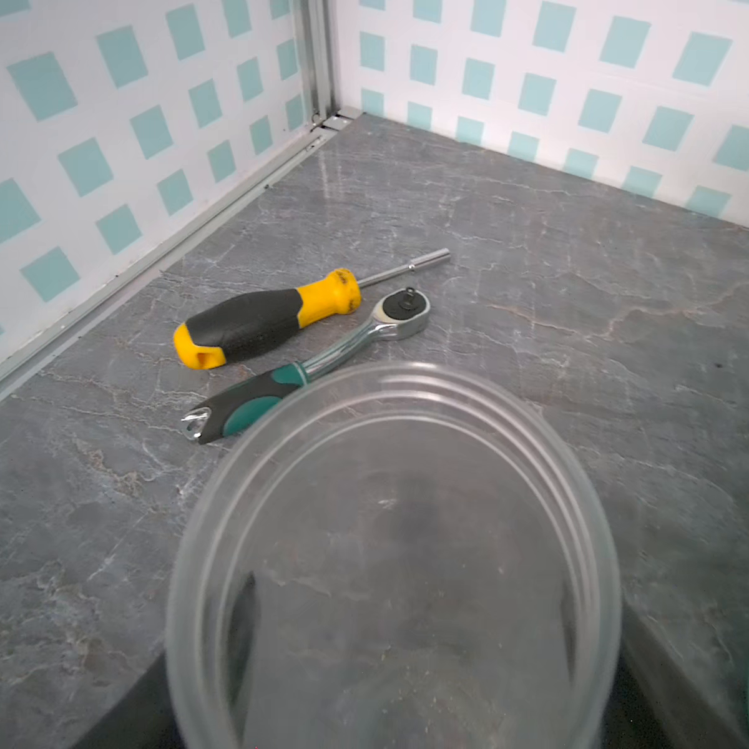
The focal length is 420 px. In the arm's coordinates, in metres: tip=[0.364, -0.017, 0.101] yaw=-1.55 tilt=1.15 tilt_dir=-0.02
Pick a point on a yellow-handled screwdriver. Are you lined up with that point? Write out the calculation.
Yellow-handled screwdriver: at (266, 318)
Where the gripper would land if lowered straight down: (386, 652)
Gap right in the picture ≈ -0.071 m
Gap up in the picture ≈ 0.145 m
Picture right, in the arm's axes = (cos(yaw), sin(yaw)) = (cos(-1.55), sin(-1.55)) = (0.021, -1.000)
Picture up, in the arm's axes = (-sin(yaw), cos(yaw)) = (1.000, 0.021)
Move = gap right × picture right + gap up × picture up = -0.071 × (0.021, -1.000) + 0.145 × (1.000, 0.021) = (0.144, 0.074) m
Goal = tip + move = (0.364, -0.017) + (0.144, 0.074) = (0.508, 0.057) m
Length of the move = √(0.144² + 0.074²) = 0.162 m
Lined up (within 0.02 m)? 0.162 ≥ 0.02, so no
